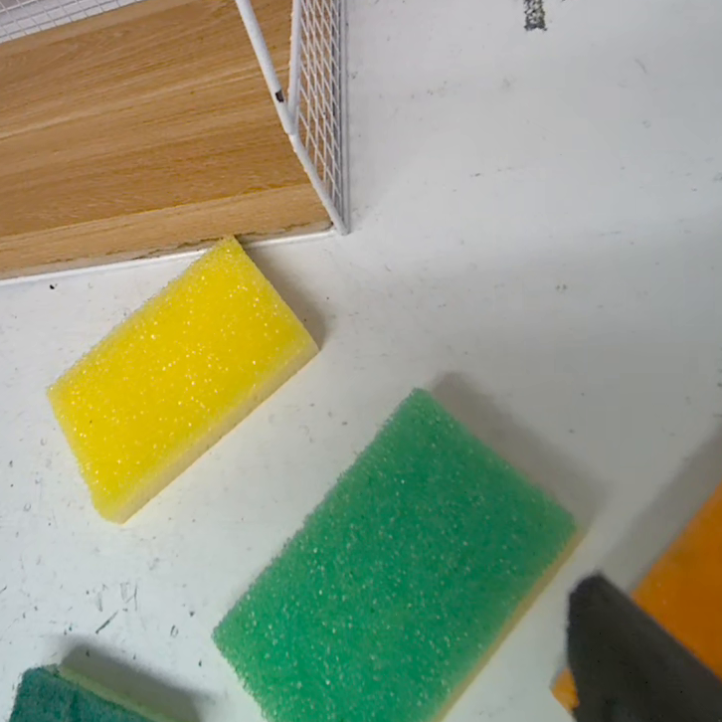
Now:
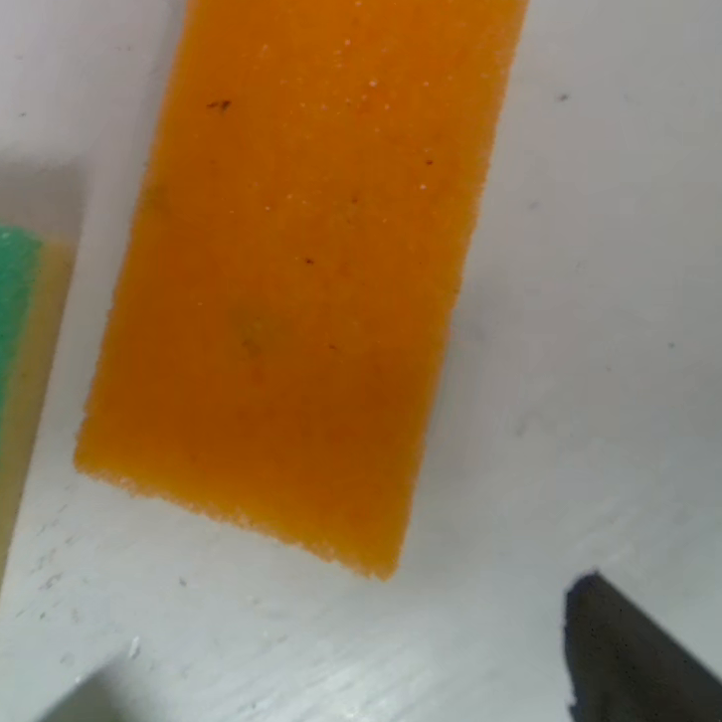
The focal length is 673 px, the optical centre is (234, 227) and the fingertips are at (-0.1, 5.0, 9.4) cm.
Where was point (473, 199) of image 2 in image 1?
out of view
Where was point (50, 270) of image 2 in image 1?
[570, 547]
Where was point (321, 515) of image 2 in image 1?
out of view
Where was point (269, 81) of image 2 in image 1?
out of view
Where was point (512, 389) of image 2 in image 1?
out of view
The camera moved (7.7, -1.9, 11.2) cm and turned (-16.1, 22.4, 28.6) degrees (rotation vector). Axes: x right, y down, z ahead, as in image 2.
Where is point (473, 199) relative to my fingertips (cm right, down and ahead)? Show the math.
Same point in image 1: out of view, so can't triangulate
Depth by eye ≈ 12.9 cm
Right of the camera = (x - centre x) × depth / focal length = (473 - 234) × 12.9 / 673 = 4.6 cm
Down from the camera = (y - centre y) × depth / focal length = (199 - 227) × 12.9 / 673 = -0.5 cm
From the fingertips = (right, down, depth) - fingertips = (4.6, -0.5, 12.9) - (-0.1, 5.0, 9.4) = (4.7, -5.5, 3.5) cm
Is that point where the fingertips would close? no
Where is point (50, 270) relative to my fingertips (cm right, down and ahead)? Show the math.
Same point in image 1: (570, 547)
Lens distortion: small
Corrected for the turn = (570, 547) rotated by (16.1, -22.4, -28.6) degrees = (328, 215)
Shift in x = 328 - 50 = 278 px
Pixels from centre = 328 - 234 = 94 px
Depth = (focal length × move right - pixels from centre × move ahead) / shift = (673 × 7.7 - 94 × 11.2) / 278 = (5182.1 - 1052.8) / 278 = 4129.3 / 278 = 14.9 cm
Right of the camera = (x - centre x) × depth / focal length = (50 - 234) × 14.9 / 673 = -4.1 cm
Down from the camera = (y - centre y) × depth / focal length = (270 - 227) × 14.9 / 673 = 1.0 cm
From the fingertips = (right, down, depth) - fingertips = (-4.1, 1.0, 14.9) - (-0.1, 5.0, 9.4) = (-4.0, -4.0, 5.5) cm
Is that point where the fingertips would close? no
